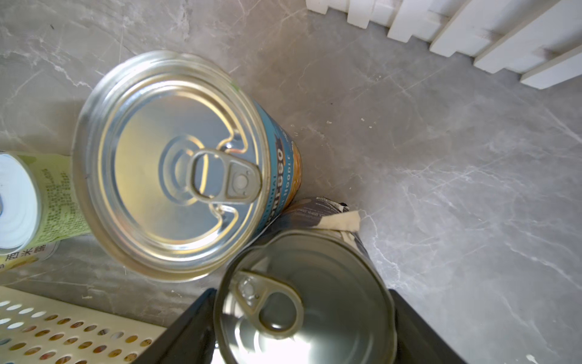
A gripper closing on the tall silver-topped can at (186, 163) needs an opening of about 86 mm.
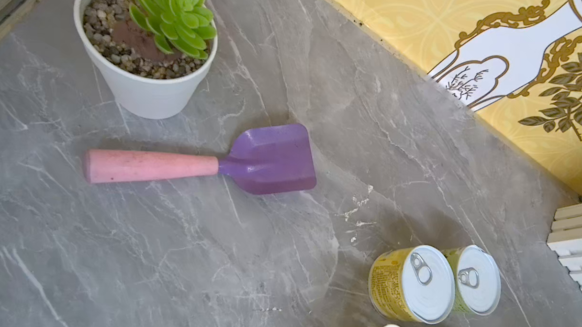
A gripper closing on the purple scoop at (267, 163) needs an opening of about 66 mm.
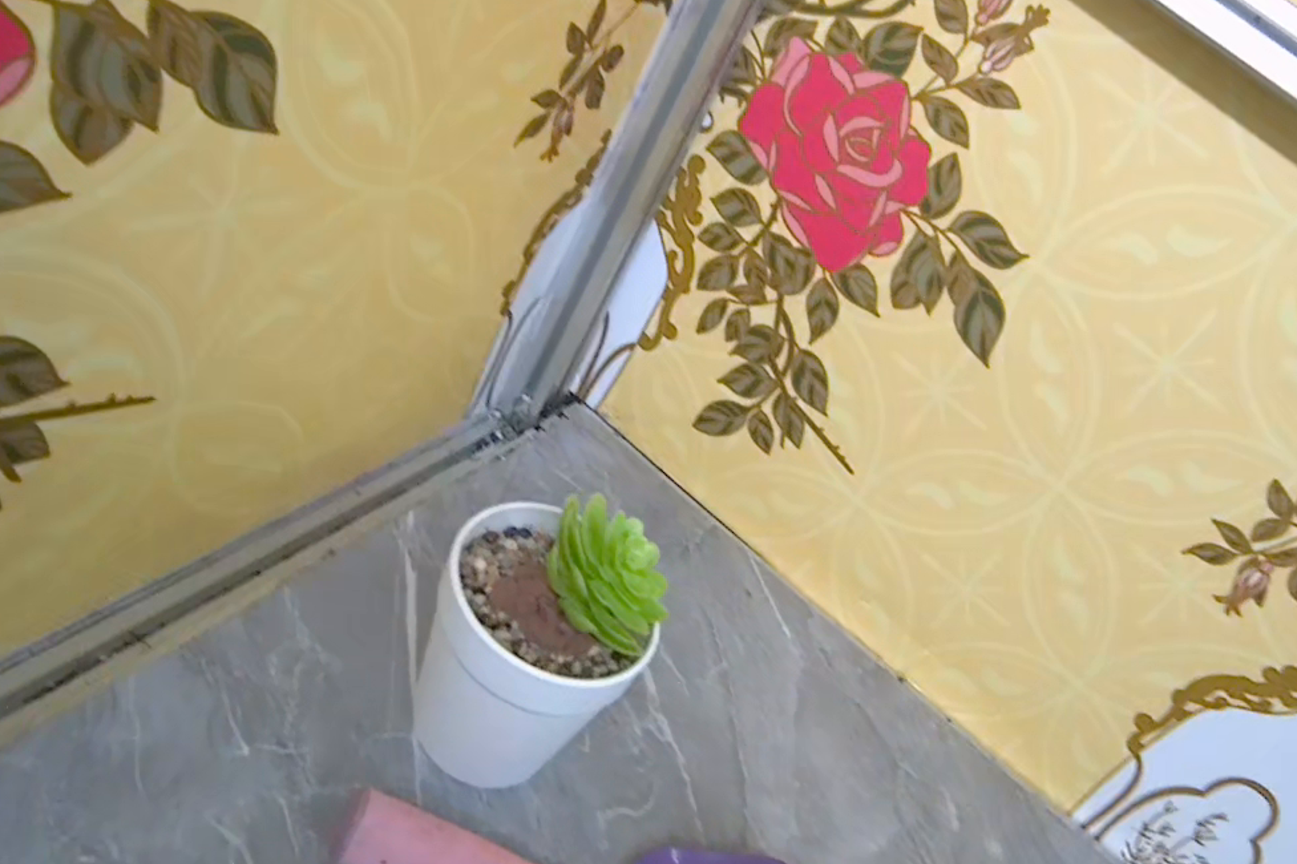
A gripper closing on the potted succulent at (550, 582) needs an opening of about 89 mm.
